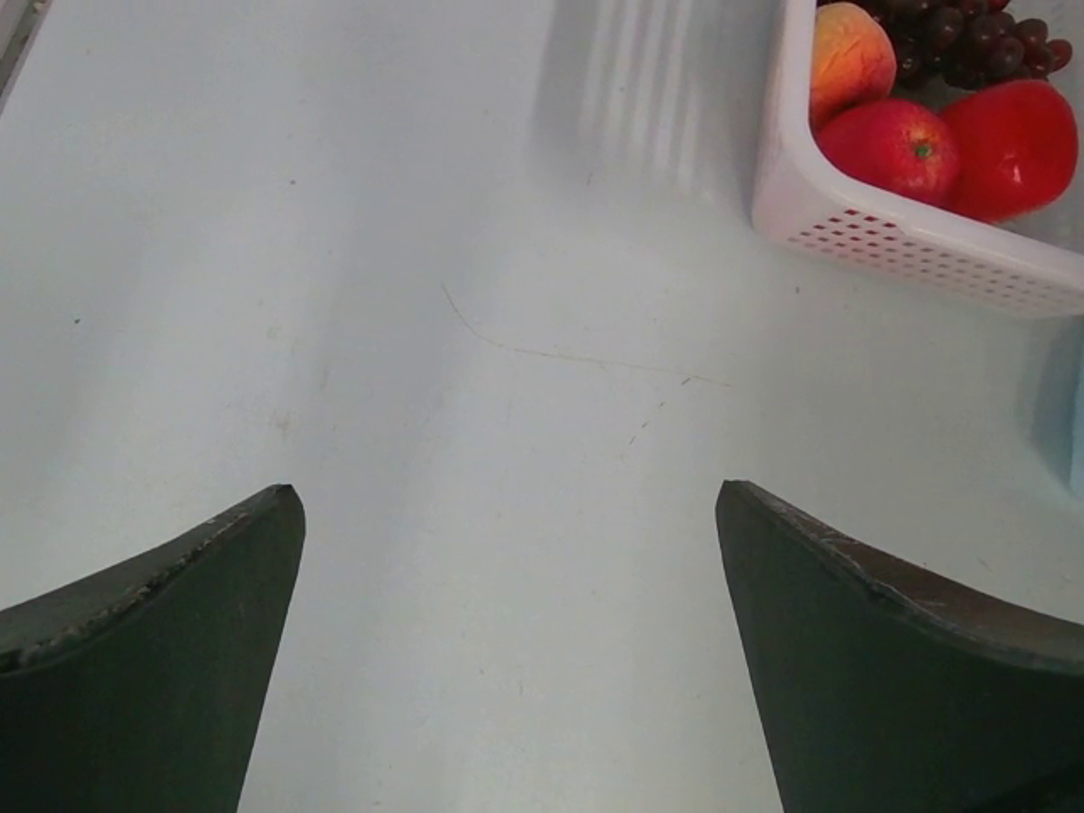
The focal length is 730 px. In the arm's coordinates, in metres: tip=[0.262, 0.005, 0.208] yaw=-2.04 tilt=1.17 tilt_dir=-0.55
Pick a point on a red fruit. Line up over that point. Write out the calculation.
Red fruit: pixel (886, 139)
Going straight down, the gripper lands at: (433, 570)
Error right in the picture: about 0.216 m
Error up in the picture: about 0.208 m
Picture right, in the arm's axes = (cos(yaw), sin(yaw)) = (cos(-2.04), sin(-2.04)) = (-0.452, -0.892)
Picture up, in the arm's axes = (-sin(yaw), cos(yaw)) = (0.892, -0.452)
Move = error right * picture right + error up * picture up = 0.216 * (-0.452, -0.892) + 0.208 * (0.892, -0.452) = (0.088, -0.287) m
New position = tip + move = (0.262, 0.005) + (0.088, -0.287) = (0.350, -0.282) m
Length of the move = sqrt(0.088^2 + (-0.287)^2) = 0.300 m
Lined up to begin with (within 0.02 m)? 0.300 >= 0.02, so no
